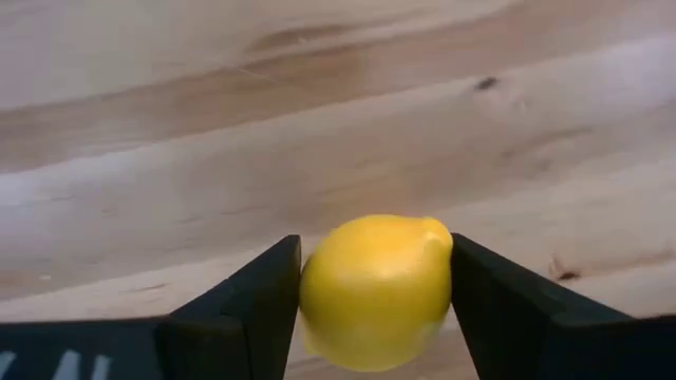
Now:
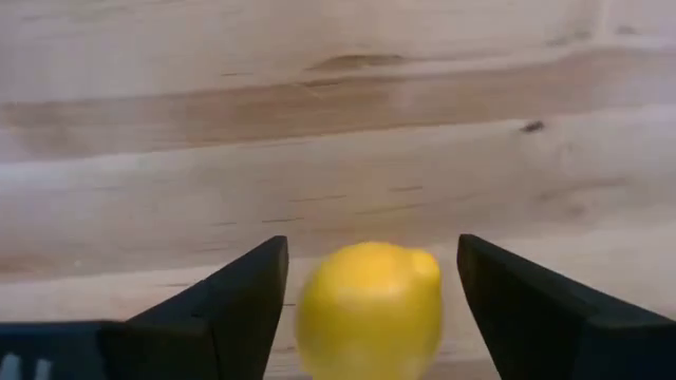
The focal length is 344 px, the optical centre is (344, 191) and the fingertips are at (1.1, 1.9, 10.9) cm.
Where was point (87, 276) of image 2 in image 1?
[60, 288]
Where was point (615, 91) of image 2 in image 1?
[561, 36]
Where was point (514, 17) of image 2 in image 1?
out of view
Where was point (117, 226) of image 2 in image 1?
[83, 234]
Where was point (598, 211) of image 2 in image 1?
[563, 163]
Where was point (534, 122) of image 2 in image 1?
[487, 79]
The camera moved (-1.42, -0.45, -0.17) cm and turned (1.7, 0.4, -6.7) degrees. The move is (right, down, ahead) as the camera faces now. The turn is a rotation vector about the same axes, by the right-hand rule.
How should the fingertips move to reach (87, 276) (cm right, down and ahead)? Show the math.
Match in image 1: (60, 288)
Lens distortion: small
Without the rotation = (60, 288) rotated by (-1.7, -0.4, 6.7) degrees = (44, 265)
Parallax in x = 44 - 87 = -43 px
Pixels from centre = 44 - 344 = -300 px
Depth = (focal length * move right - pixels from centre * move ahead) / parallax = (344 * (-1.42) - (-300) * (-0.17)) / (-43) = (-488.48 - 51) / (-43) = -539.48 / (-43) = 12.5 cm
Right of the camera ≈ -9.5 cm
Down from the camera ≈ 3.1 cm
Offset = (right, down, depth) - fingertips = (-9.5, 3.1, 12.5) - (1.1, 1.9, 10.9) = (-10.6, 1.2, 1.6) cm
Between the fingers? no
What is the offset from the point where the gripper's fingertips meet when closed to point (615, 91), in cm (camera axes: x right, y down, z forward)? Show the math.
Match in image 1: (561, 36)
Lens distortion: small
Without the rotation = (561, 36) rotated by (-1.7, -0.4, 6.7) degrees = (571, 74)
Parallax in x = 571 - 615 = -44 px
Pixels from centre = 571 - 344 = 227 px
Depth = (focal length * move right - pixels from centre * move ahead) / parallax = (344 * (-1.42) - 227 * (-0.17)) / (-44) = (-488.48 - (-38.59)) / (-44) = -449.89 / (-44) = 10.2 cm
Right of the camera = (x - centre x) * depth / focal length = (615 - 344) * 10.2 / 344 = 8.0 cm
Down from the camera = (y - centre y) * depth / focal length = (91 - 191) * 10.2 / 344 = -3.0 cm
Offset = (right, down, depth) - fingertips = (8.0, -3.0, 10.2) - (1.1, 1.9, 10.9) = (6.9, -4.9, -0.7) cm
Between the fingers? no
